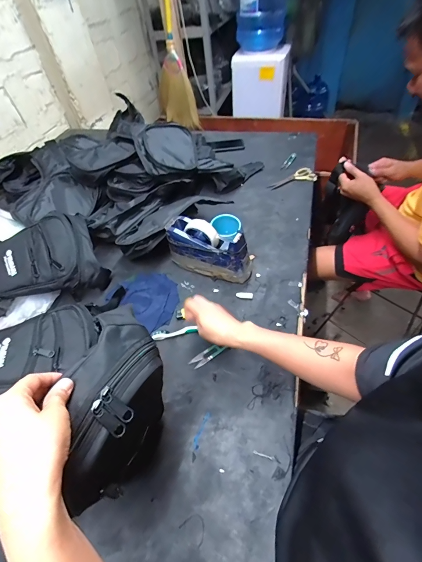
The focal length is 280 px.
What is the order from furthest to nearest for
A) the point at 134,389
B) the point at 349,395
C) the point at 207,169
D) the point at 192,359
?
the point at 207,169 → the point at 192,359 → the point at 349,395 → the point at 134,389

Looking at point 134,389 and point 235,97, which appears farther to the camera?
point 235,97

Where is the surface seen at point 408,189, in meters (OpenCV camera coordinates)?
(0.713, -0.330, 1.011)

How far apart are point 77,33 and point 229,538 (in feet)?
6.013

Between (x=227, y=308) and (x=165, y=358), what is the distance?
17.0 centimetres

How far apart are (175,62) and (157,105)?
1.735 feet

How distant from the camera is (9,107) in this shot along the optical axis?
45.19 inches

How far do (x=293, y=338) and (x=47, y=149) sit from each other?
95.5 centimetres

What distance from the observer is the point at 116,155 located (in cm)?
88.6

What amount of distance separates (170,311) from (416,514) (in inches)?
20.37

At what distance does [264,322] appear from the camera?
0.598 metres

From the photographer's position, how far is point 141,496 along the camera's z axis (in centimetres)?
42.3

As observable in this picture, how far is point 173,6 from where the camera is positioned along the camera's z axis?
4.723 feet

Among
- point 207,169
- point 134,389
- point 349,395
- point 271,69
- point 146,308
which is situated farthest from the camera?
point 271,69

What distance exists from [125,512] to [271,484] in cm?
21.8

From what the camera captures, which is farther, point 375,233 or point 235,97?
point 235,97

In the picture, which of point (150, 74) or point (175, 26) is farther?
point (150, 74)

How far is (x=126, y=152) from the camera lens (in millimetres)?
886

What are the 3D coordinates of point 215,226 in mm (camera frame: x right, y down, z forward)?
(12, -144, 740)

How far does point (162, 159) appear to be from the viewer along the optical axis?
82.1cm

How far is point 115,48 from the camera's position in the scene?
1.616 meters

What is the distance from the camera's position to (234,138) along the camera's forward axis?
1151mm

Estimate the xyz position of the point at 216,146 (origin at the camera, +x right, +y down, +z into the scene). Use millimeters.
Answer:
(23, -573, 1195)
